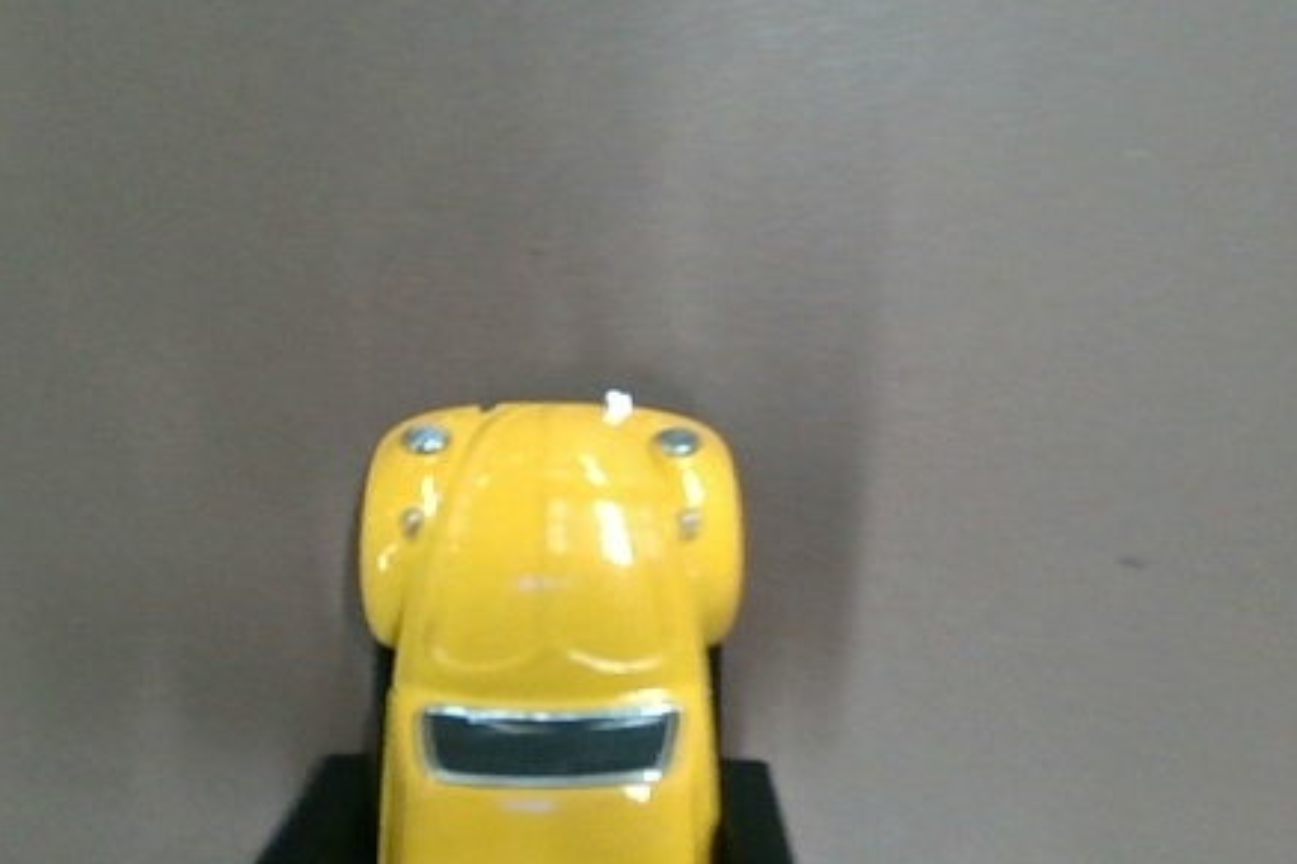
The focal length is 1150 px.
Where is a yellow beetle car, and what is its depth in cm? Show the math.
Position in the image: (550, 725)
Edges: (384, 751), (716, 751)
Apparent size = 716 - 384 = 332 px
True size ≈ 3.8 cm
Distance = focal length · true size / apparent size = 1150 · 3.8 / 332 = 13.2 cm
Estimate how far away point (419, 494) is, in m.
0.138
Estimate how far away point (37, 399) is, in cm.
15.1
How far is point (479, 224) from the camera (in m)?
0.153
